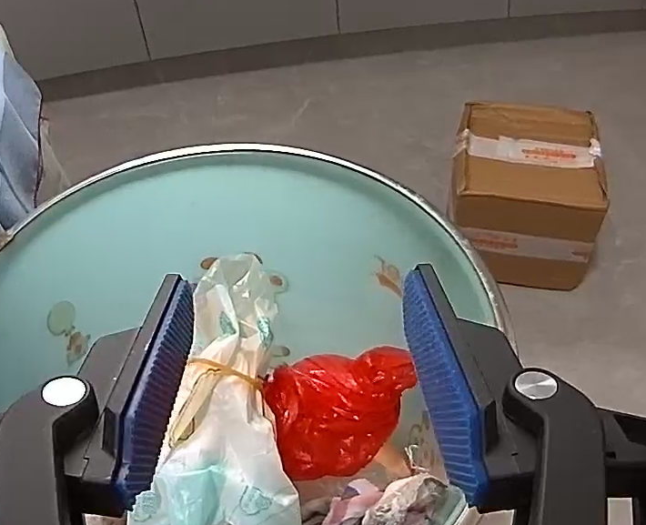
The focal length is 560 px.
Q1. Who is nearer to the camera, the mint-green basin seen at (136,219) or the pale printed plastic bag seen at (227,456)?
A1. The pale printed plastic bag

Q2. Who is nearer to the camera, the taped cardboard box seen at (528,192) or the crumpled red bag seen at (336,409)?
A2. The crumpled red bag

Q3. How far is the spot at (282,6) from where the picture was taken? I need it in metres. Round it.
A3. ~1.08 m

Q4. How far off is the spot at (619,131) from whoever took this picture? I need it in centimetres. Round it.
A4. ~100 cm

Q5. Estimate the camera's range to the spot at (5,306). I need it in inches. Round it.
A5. ~9 in

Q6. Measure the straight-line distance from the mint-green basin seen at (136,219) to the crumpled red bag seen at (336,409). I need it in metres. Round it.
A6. ~0.13 m

